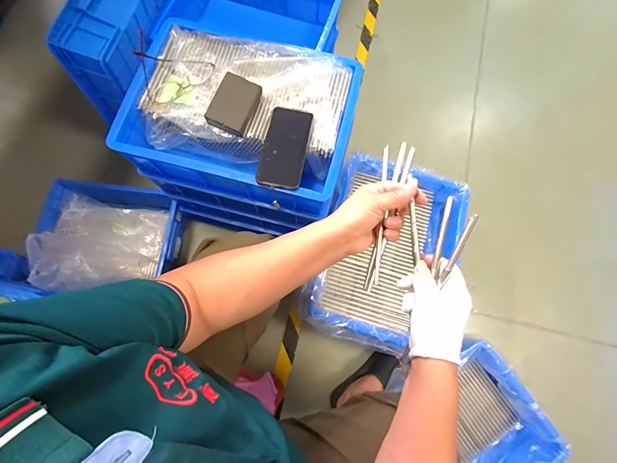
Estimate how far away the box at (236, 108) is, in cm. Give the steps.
Edge pixels: (246, 79), (221, 129)
Physical span ≈ 10.4 cm
Span in the image = √((246 - 221)² + (129 - 79)²) = 56 px
Focal length ≈ 310 px
Distance from the camera = focal length × physical span / span in the image = 310 × 10.4 / 56 = 57.6 cm
